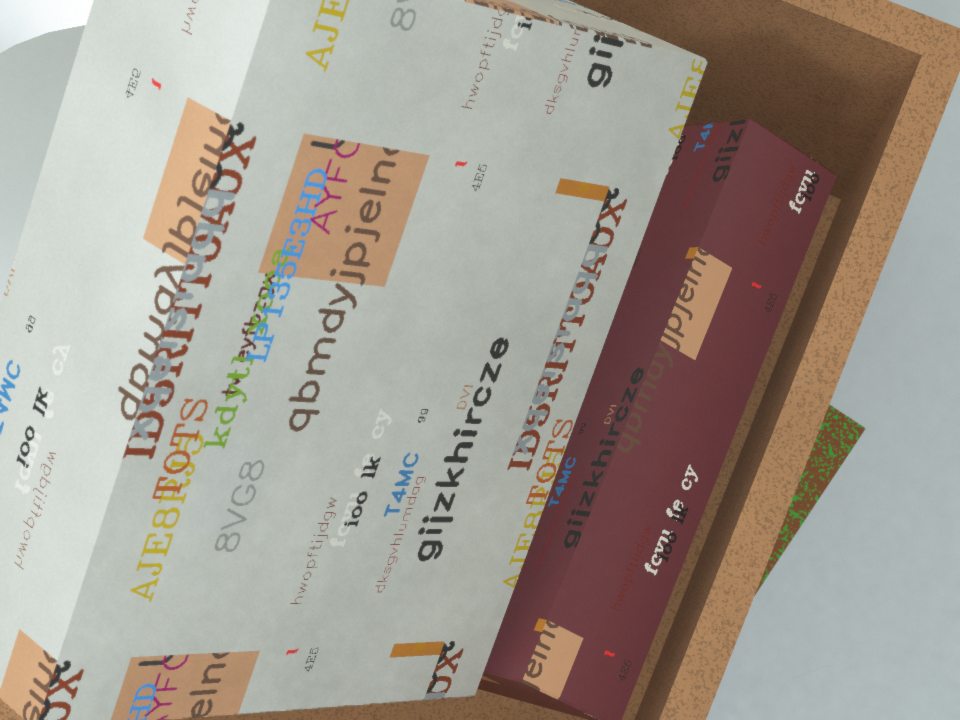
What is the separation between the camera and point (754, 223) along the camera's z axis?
28.58 inches

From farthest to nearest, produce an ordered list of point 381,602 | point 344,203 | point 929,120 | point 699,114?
point 699,114
point 929,120
point 381,602
point 344,203

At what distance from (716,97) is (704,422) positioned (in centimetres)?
15.5

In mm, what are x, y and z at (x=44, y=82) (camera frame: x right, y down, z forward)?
(-139, -89, 756)

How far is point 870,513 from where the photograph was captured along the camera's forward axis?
85.8cm

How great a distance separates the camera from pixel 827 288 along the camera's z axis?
2.339 feet

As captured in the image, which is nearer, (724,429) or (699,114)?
(724,429)

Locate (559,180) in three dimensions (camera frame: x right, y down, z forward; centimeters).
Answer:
(2.1, -4.8, 63.3)

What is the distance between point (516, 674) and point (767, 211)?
162 mm

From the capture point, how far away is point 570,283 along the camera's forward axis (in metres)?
0.654

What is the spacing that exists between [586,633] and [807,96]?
0.206 m

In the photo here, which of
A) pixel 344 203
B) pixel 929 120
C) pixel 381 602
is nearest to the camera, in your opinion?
pixel 344 203

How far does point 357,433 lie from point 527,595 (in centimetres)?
11.1

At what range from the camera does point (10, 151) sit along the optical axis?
29.52 inches

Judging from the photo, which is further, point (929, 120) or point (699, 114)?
point (699, 114)

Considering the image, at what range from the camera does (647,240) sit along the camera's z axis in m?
0.742

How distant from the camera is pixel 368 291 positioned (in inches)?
23.59

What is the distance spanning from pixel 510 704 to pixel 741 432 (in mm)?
129

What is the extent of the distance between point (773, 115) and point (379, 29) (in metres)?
0.283

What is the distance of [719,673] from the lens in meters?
0.678

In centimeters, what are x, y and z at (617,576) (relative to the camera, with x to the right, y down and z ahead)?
(4.1, 6.4, 70.3)

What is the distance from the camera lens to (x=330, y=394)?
0.605 m
